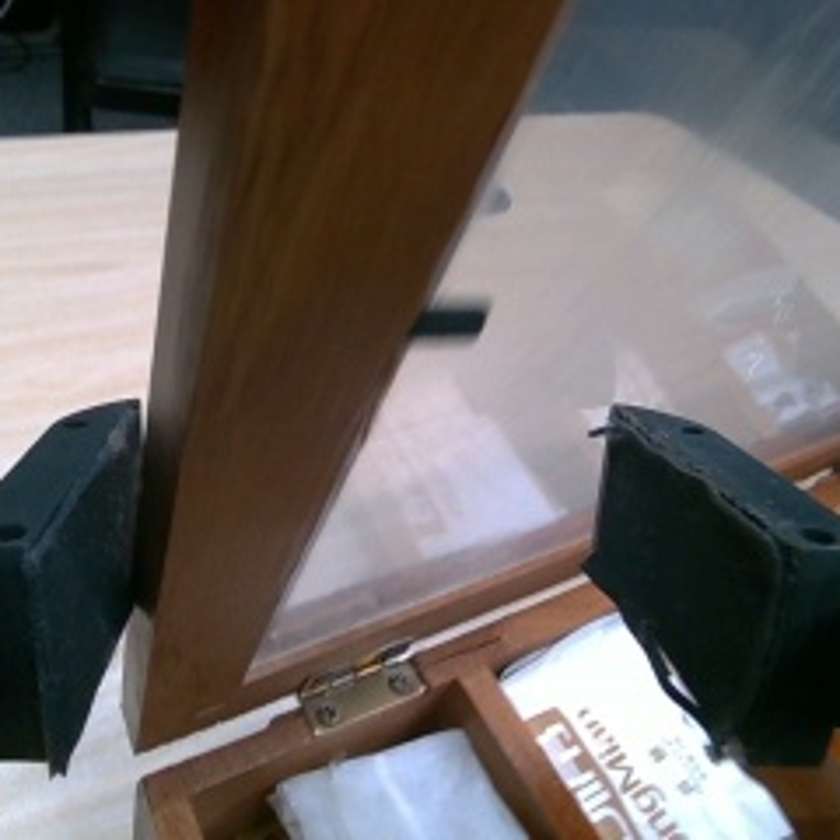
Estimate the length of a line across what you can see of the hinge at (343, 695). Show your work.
Real size ≈ 2.2 cm
Endpoints: (307, 710), (410, 668)
Apparent size = √((410 − 307)² + (710 − 668)²) = 111 px
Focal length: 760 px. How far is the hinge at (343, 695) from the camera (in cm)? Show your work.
Distance = focal length × real size / apparent size = 760 × 2.2 / 111 = 15.1 cm
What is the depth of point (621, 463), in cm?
9.2
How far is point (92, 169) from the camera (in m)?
0.36
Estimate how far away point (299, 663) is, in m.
0.14
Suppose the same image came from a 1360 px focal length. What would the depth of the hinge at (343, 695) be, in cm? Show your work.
Distance = focal length × real size / apparent size = 1360 × 2.2 / 111 = 27.0 cm
